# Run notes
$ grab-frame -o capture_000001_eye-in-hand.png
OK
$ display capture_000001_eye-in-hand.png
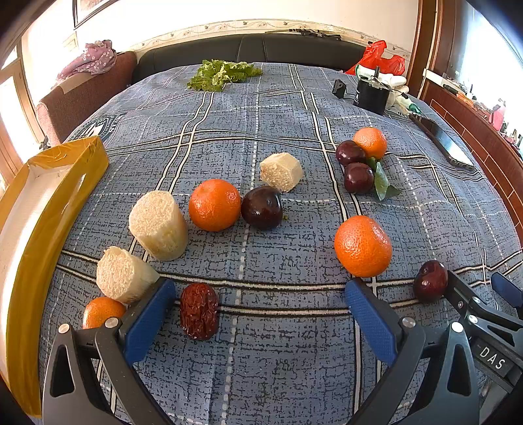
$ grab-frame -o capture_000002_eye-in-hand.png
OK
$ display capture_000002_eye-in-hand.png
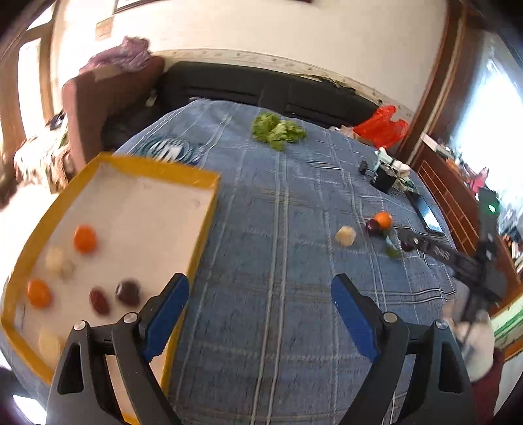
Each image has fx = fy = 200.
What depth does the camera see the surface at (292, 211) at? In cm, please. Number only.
31.2

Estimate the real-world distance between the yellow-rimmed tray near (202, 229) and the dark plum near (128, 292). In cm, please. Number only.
10.5

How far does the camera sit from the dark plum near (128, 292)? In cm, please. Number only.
15.5

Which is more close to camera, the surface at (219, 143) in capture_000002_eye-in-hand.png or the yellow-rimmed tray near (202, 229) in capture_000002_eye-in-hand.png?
yellow-rimmed tray near (202, 229) in capture_000002_eye-in-hand.png

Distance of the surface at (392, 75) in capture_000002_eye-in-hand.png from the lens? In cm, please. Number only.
112.0

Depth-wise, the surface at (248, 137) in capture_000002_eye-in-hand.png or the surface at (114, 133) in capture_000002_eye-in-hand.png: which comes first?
surface at (248, 137) in capture_000002_eye-in-hand.png

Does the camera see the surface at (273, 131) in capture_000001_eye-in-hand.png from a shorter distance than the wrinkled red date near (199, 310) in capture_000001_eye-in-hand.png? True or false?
false

